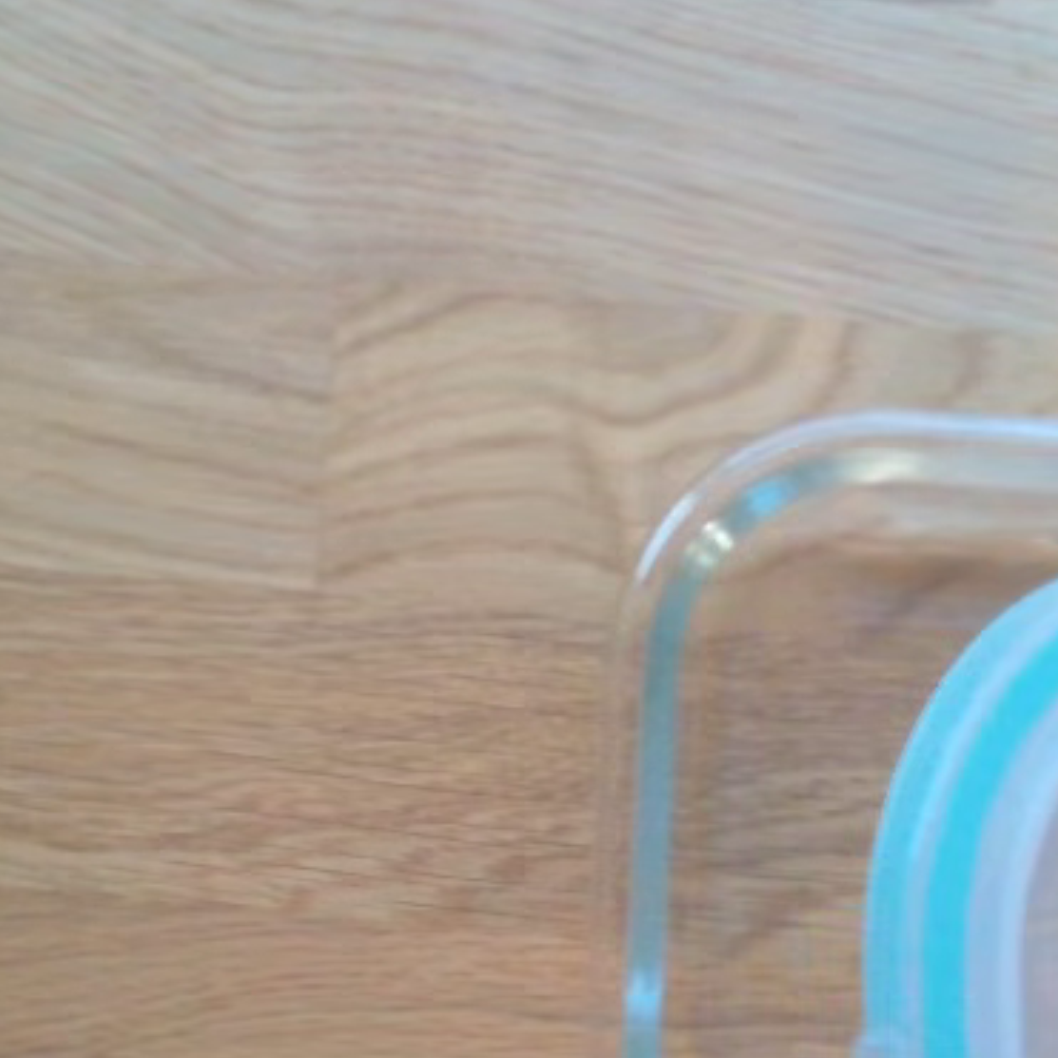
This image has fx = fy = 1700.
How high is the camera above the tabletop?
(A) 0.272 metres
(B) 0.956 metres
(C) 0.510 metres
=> (A)
